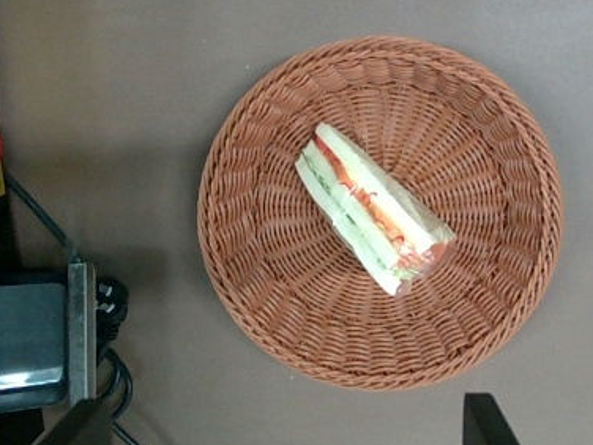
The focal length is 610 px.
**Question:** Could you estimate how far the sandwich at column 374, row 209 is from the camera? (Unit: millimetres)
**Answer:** It's 438 mm away.

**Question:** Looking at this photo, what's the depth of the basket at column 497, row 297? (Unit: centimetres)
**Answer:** Roughly 52.0 cm.

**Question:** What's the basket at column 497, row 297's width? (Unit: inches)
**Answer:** Just about 11.4 in.

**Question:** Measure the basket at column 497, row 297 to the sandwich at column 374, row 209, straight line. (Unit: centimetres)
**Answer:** About 15.6 cm apart.

